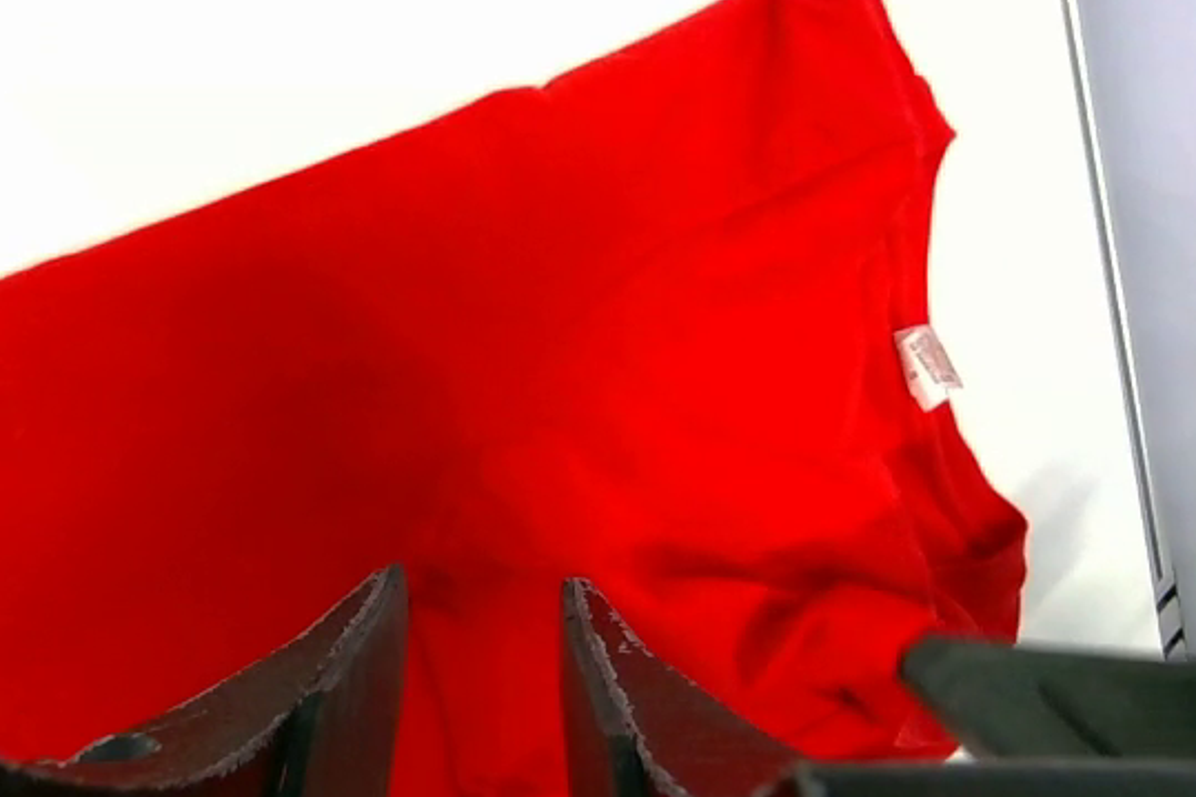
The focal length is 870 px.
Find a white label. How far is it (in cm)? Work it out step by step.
Location: (930, 374)
Edge pixels: (907, 329), (943, 400)
Apparent span = sqrt((943 - 907)**2 + (400 - 329)**2) = 80 px
True span ~ 2.7 cm
Depth = focal length * true span / apparent span = 870 * 2.7 / 80 = 29.4 cm
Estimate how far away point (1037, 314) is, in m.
0.372
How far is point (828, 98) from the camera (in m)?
0.258
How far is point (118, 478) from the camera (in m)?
0.174
